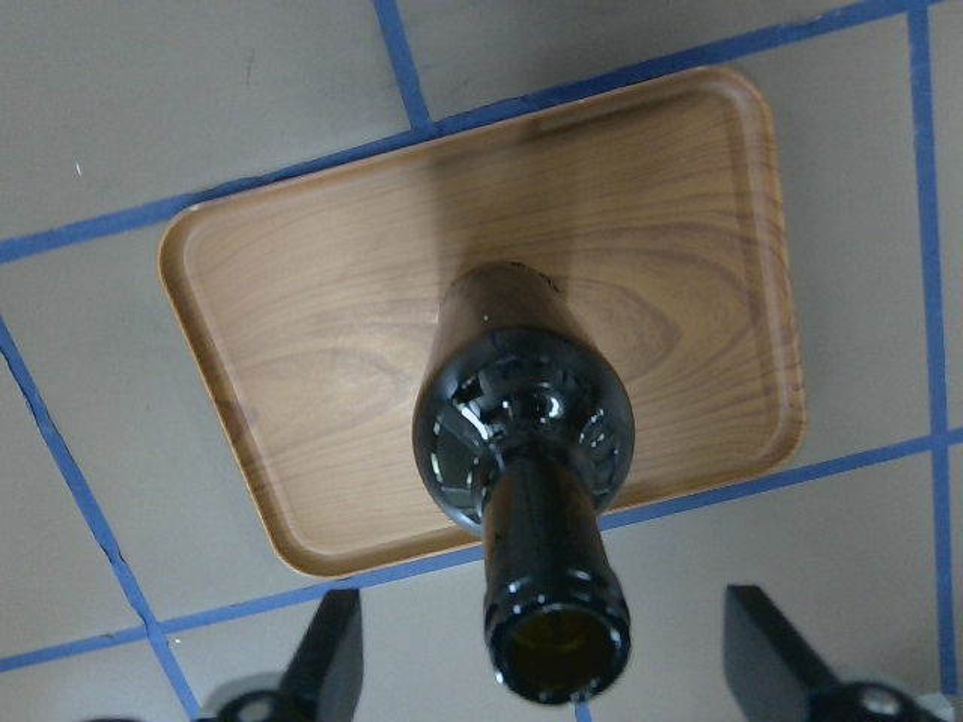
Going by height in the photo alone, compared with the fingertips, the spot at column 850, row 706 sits lower.
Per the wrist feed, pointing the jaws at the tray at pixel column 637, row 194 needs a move up.
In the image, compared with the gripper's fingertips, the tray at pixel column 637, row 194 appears higher.
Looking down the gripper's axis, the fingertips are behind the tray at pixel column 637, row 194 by 20.8 centimetres.
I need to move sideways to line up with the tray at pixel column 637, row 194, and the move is 6.3 centimetres right.
